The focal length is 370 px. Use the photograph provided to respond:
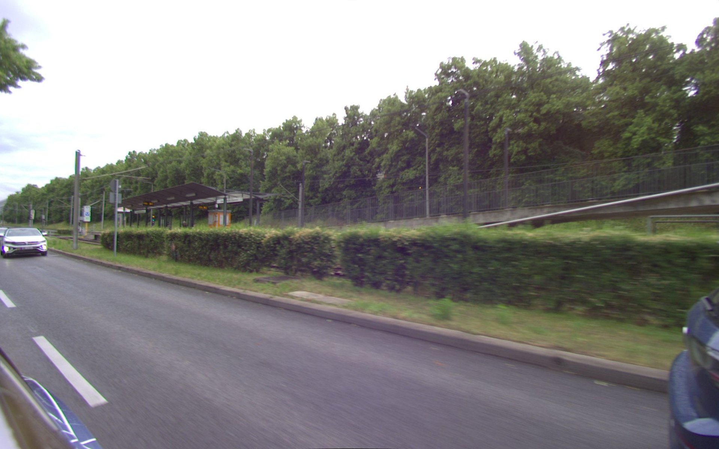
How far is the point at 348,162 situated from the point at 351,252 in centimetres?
3821

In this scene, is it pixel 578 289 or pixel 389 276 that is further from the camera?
pixel 389 276

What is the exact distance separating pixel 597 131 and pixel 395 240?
4431 cm

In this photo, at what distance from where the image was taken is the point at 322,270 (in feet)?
31.8

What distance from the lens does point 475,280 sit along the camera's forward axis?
6.49 meters

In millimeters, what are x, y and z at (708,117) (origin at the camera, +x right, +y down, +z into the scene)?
(25357, -7388, 26743)

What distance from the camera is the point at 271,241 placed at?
10.8 m

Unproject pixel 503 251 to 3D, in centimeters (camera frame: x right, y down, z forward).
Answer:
(254, 47, 632)

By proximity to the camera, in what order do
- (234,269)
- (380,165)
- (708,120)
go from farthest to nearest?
(380,165)
(708,120)
(234,269)

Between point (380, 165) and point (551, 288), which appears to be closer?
point (551, 288)

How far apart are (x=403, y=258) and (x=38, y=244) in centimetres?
2242

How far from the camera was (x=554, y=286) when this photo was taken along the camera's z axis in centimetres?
584

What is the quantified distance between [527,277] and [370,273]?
3.22m

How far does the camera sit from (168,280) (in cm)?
1022

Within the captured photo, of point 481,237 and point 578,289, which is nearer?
point 578,289

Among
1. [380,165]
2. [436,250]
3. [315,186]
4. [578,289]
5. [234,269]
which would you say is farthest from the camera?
[315,186]

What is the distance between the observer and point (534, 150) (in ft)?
109

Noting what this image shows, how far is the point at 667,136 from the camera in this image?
28.9 meters

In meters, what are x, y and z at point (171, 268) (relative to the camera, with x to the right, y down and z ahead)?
(-5.90, 1.43, 12.11)

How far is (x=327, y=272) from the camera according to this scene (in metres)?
9.90

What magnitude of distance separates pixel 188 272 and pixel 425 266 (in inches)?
296

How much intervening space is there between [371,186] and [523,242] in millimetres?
42698

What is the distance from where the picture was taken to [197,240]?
13.8m
